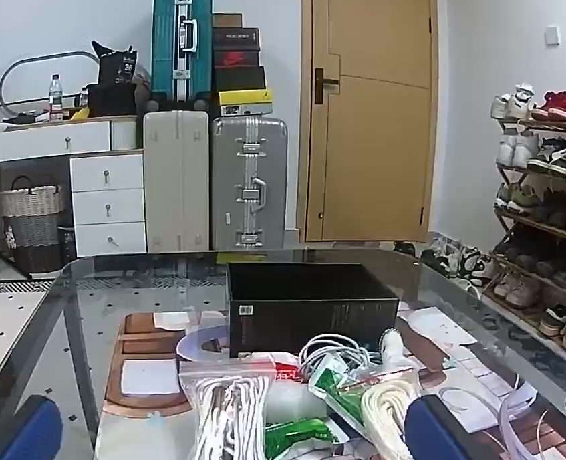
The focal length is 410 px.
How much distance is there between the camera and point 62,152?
163.8 cm

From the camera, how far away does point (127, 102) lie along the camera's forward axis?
5.717 feet

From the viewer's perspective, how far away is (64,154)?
1.64 metres

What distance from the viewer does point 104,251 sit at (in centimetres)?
180.8

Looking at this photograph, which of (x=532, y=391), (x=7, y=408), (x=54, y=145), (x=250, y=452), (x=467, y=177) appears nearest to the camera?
(x=250, y=452)

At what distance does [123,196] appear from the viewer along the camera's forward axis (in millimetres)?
1768

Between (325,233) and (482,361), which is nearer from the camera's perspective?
(482,361)

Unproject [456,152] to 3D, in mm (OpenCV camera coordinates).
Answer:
(1127, -519, 2476)

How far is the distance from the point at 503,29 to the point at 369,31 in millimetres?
835

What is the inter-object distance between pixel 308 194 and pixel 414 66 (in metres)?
1.12

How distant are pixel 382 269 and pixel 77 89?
192.9cm

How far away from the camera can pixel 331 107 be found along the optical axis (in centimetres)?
238.0

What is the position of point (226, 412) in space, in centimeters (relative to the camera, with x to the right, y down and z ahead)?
(-3.9, 13.1, 27.3)

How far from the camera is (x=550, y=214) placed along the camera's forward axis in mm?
1462

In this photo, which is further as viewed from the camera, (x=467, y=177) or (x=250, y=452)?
(x=467, y=177)

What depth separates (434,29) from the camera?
2.40 meters

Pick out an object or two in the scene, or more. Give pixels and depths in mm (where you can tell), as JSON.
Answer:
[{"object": "loose white cable", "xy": [337, 347]}, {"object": "open black box", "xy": [307, 309], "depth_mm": 396}]

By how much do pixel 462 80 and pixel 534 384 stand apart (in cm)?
241.8
